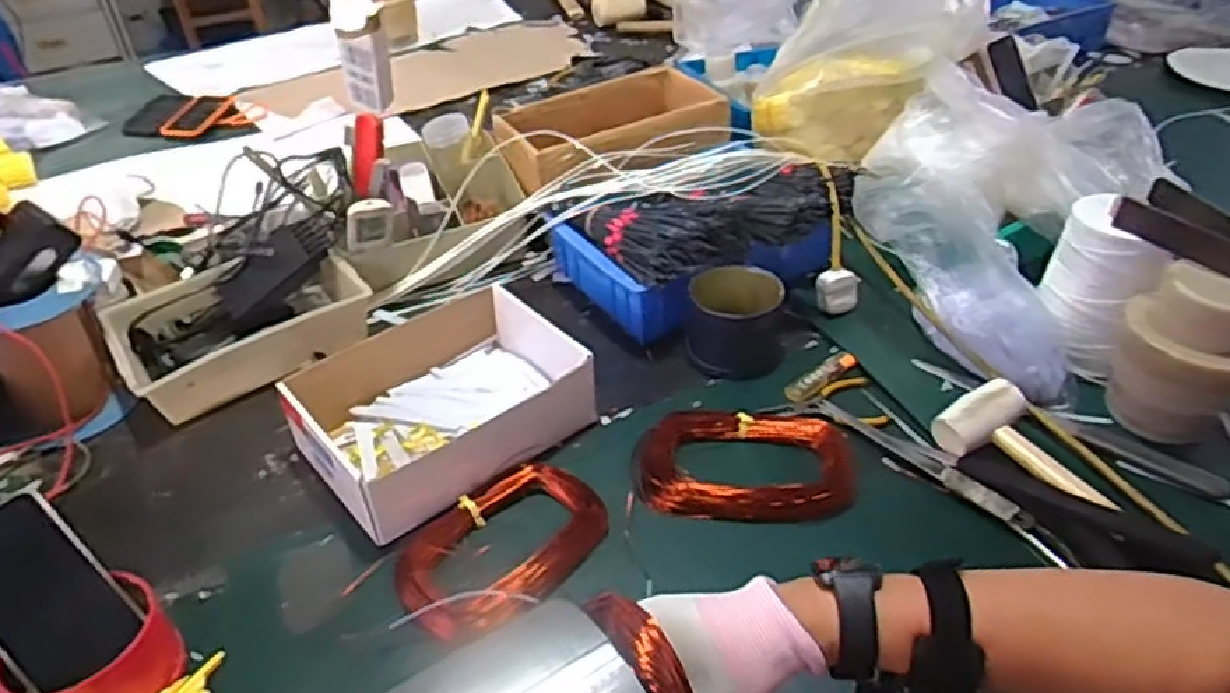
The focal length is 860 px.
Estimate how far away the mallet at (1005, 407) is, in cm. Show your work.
Edges: (937, 445), (1119, 507)
Real size ≈ 16.6 cm
Size in pixels = √((1119 − 937)² + (507 − 445)²) = 192 px
Distance = focal length × real size / size in pixels = 860 × 16.6 / 192 = 74.4 cm
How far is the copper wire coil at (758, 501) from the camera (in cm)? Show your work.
Edges: (632, 461), (856, 477)
Real size ≈ 20.4 cm
Size in pixels = √((856 − 632)² + (477 − 461)²) = 225 px
Distance = focal length × real size / size in pixels = 860 × 20.4 / 225 = 78.0 cm
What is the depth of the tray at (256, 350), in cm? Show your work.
Edges: (119, 375), (365, 281)
Real size ≈ 27.6 cm
Size in pixels = √((365 − 119)² + (375 − 281)²) = 263 px
Distance = focal length × real size / size in pixels = 860 × 27.6 / 263 = 90.3 cm
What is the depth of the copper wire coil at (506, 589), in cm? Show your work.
Edges: (402, 605), (597, 493)
Real size ≈ 18.5 cm
Size in pixels = √((597 − 402)² + (605 − 493)²) = 225 px
Distance = focal length × real size / size in pixels = 860 × 18.5 / 225 = 70.7 cm
